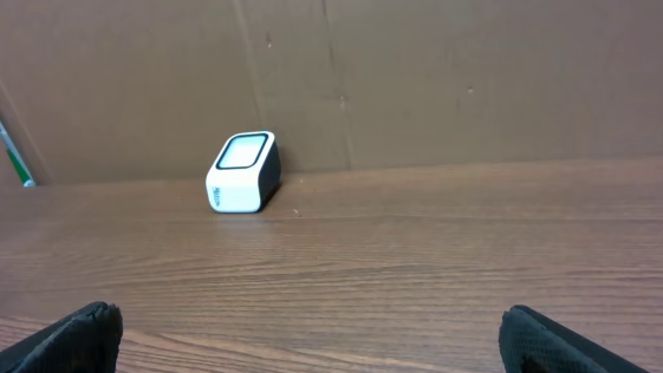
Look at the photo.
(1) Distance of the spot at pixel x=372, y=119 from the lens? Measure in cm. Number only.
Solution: 61.1
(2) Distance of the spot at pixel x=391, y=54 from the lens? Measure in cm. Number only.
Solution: 55.8
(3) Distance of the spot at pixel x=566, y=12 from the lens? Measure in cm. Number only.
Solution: 48.0
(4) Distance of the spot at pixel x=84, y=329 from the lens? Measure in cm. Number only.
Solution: 7.9
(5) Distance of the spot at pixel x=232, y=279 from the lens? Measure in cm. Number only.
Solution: 43.1
